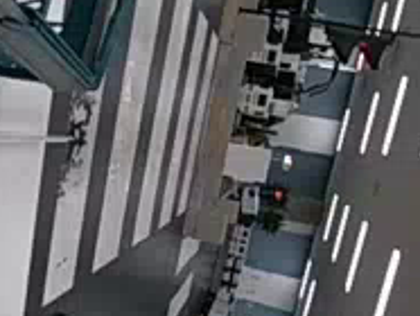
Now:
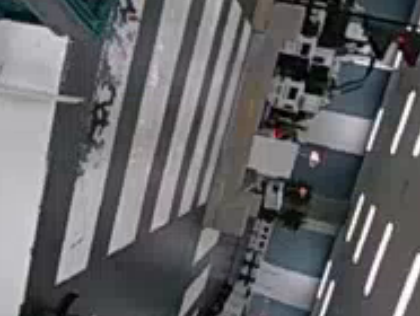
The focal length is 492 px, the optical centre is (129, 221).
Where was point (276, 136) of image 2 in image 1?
[249, 142]
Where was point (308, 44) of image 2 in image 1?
[274, 50]
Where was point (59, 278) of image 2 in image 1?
[46, 299]
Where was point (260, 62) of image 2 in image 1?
[229, 71]
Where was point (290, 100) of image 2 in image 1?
[260, 106]
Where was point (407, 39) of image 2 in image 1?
[368, 43]
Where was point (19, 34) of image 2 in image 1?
[8, 81]
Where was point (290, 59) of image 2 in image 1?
[257, 67]
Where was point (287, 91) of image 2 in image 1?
[257, 98]
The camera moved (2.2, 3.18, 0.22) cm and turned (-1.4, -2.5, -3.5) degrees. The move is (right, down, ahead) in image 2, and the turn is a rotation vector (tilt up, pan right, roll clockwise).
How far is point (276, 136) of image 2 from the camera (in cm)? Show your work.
Same point in image 1: (249, 142)
Lens distortion: small
Without the rotation = (249, 142) rotated by (1.4, 2.5, 3.5) degrees = (278, 137)
Shift in x = 278 − 276 = 2 px, too small to triangulate
Estimated depth ≈ 877.3 cm
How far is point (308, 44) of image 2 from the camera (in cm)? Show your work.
Same point in image 1: (274, 50)
Lens distortion: small
Without the rotation = (274, 50) rotated by (1.4, 2.5, 3.5) degrees = (310, 44)
Shift in x = 310 − 308 = 2 px, too small to triangulate
Estimated depth ≈ 836.5 cm
